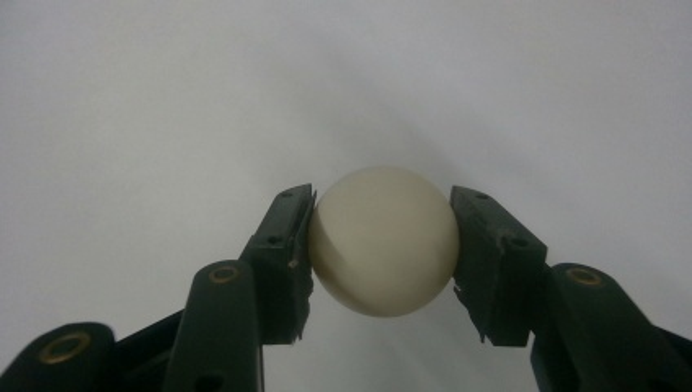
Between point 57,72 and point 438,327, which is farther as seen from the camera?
point 57,72

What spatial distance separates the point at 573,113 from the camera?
210 mm

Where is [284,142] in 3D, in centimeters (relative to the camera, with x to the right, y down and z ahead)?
(-3.5, -3.1, 20.6)

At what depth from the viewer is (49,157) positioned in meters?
0.205

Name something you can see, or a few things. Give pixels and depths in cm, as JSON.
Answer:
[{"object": "ball", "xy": [381, 240], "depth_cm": 8.4}]

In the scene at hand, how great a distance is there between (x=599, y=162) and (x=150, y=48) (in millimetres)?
280

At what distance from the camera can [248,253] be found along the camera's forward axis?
0.245 ft

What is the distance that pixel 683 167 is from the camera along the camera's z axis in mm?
201

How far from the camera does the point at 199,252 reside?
19.1cm

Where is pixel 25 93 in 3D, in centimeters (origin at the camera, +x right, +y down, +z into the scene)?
(-19.5, -6.2, 21.5)

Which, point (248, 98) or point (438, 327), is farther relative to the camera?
point (248, 98)

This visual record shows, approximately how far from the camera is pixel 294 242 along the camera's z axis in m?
0.079

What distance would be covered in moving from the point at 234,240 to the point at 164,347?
0.130 meters

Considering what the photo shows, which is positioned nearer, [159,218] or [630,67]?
[159,218]

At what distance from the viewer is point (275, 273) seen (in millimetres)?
75

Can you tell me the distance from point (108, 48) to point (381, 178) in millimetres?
223

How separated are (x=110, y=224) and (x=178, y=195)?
0.131ft

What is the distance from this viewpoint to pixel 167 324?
0.067 metres
